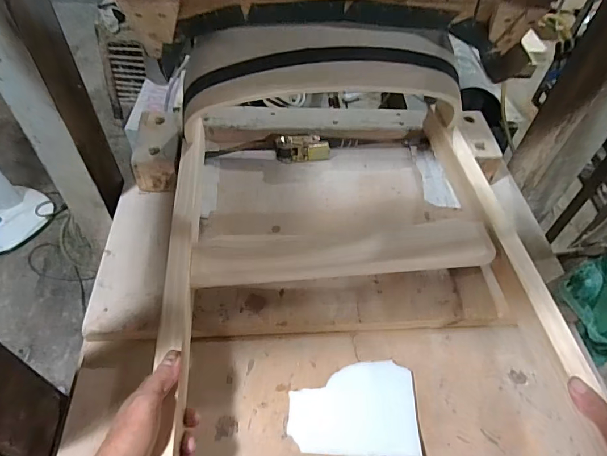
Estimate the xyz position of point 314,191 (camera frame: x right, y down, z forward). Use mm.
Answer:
(20, -68, 775)

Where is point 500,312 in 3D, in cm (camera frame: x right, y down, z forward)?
(30.4, 13.0, 63.5)

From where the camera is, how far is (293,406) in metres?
0.56

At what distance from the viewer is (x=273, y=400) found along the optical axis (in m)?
0.57

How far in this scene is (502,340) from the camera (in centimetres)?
62.7

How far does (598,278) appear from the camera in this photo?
2.270 ft

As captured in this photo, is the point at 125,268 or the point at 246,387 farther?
the point at 125,268

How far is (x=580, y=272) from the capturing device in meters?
0.68

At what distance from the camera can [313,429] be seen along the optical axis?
0.54m

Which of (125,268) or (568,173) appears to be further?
(568,173)

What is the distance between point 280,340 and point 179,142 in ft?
1.31

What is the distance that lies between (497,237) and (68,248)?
5.533 feet

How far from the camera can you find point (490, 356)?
2.035 ft

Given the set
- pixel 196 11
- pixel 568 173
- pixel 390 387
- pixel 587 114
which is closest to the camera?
pixel 196 11

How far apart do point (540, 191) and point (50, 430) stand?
880 millimetres

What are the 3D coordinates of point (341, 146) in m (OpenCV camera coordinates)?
(0.077, -0.163, 0.831)

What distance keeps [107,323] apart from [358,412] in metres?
0.38

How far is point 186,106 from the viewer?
69.3cm

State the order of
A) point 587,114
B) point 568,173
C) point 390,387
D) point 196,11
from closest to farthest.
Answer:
point 196,11
point 390,387
point 587,114
point 568,173

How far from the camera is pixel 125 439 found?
395 millimetres

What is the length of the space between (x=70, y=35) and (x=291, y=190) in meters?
2.27

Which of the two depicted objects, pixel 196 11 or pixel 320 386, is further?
pixel 320 386

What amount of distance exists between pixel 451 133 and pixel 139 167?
22.13 inches
